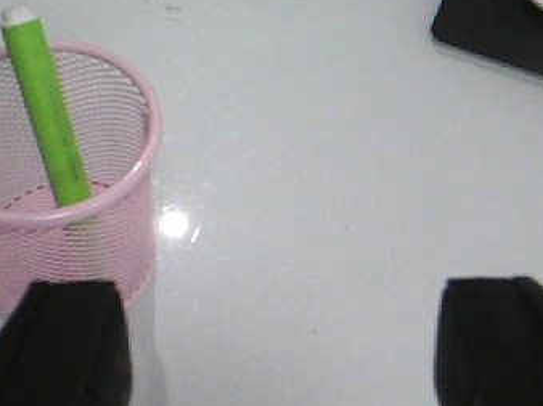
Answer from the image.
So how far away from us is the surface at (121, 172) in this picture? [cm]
36.5
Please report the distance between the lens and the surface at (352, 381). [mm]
358
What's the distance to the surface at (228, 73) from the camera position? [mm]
454
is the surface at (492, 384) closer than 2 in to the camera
No.
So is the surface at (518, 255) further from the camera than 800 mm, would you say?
No.
